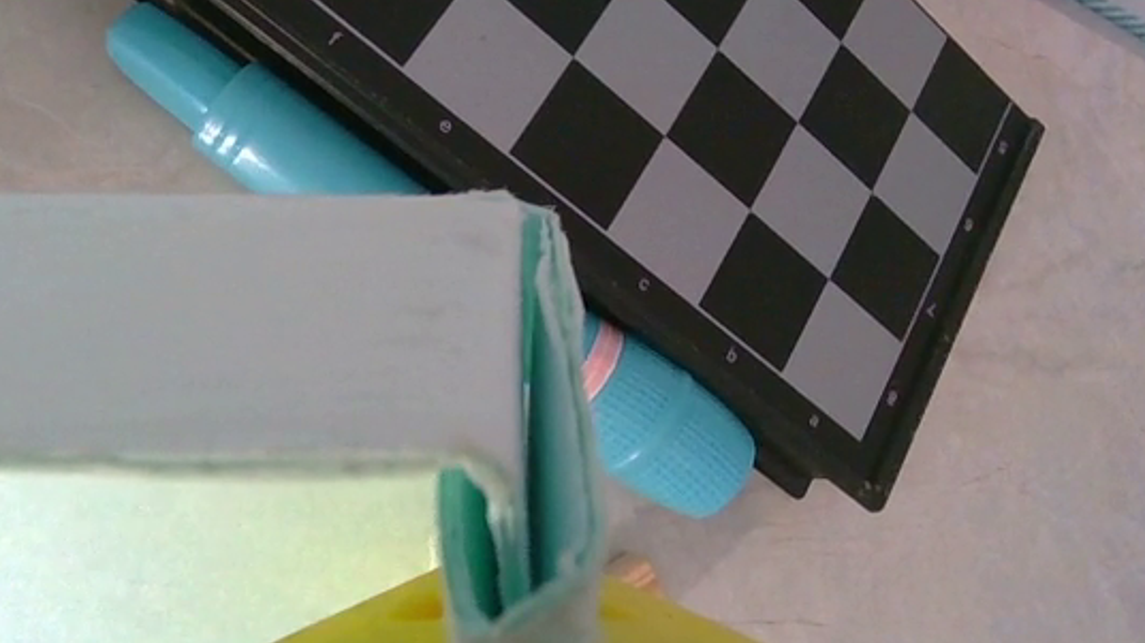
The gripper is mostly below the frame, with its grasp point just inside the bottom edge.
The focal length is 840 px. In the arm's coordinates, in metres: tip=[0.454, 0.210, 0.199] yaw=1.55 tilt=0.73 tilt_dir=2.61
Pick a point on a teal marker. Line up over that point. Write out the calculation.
Teal marker: at (669, 436)
Where the gripper would land: (295, 510)
Offset right in the image ≈ 0.114 m
Offset up in the image ≈ 0.018 m
Image right, in the arm's axes = (cos(yaw), sin(yaw)) = (cos(1.55), sin(1.55)) = (0.021, 1.000)
Image up, in the arm's axes = (-sin(yaw), cos(yaw)) = (-1.000, 0.021)
Move = offset right · image right + offset up · image up = 0.114 · (0.021, 1.000) + 0.018 · (-1.000, 0.021) = (-0.016, 0.114) m
Target = tip + move = (0.454, 0.210) + (-0.016, 0.114) = (0.438, 0.324) m
Length of the move = √((-0.016)² + 0.114²) = 0.115 m
Lined up before the move (within 0.02 m)? 0.115 ≥ 0.02, so no
